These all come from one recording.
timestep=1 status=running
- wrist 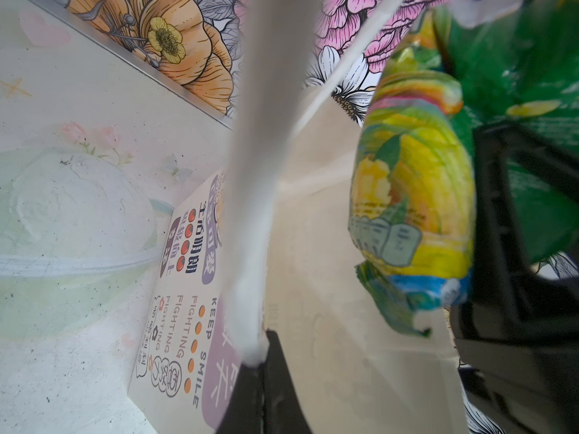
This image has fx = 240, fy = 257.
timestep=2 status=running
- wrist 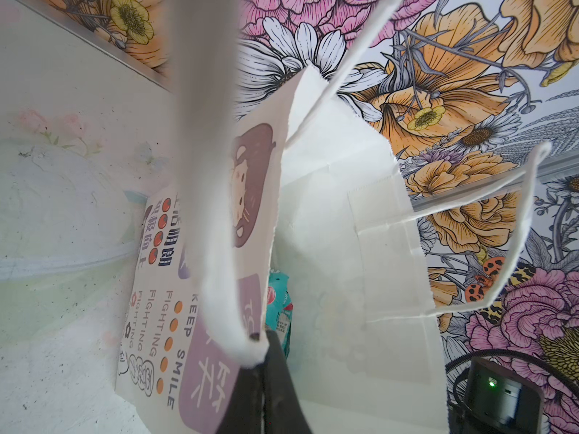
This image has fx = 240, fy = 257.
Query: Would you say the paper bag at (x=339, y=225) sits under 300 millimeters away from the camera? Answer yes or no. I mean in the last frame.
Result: yes
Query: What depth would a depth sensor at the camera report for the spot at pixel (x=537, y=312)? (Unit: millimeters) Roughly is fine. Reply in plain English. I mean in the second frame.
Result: Depth: 614 millimeters.
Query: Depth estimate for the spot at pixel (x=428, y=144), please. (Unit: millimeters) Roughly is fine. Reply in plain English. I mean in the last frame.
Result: That's 583 millimeters.
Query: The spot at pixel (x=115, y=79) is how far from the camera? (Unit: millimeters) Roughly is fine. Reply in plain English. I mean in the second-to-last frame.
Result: The depth is 326 millimeters.
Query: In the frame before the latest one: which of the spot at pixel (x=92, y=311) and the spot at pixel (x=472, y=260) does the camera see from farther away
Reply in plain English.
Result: Farther: the spot at pixel (x=92, y=311)
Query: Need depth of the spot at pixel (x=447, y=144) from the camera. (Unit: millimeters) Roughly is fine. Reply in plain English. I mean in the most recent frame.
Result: About 585 millimeters from the camera.
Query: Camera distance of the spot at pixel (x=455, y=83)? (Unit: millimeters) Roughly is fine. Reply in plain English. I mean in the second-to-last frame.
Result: Estimated at 98 millimeters.
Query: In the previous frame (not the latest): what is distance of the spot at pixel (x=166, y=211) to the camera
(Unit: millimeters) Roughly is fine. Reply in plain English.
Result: The camera is 329 millimeters from the spot at pixel (x=166, y=211).
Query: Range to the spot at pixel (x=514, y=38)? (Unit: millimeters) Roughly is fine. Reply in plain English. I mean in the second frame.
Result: It's about 386 millimeters away.
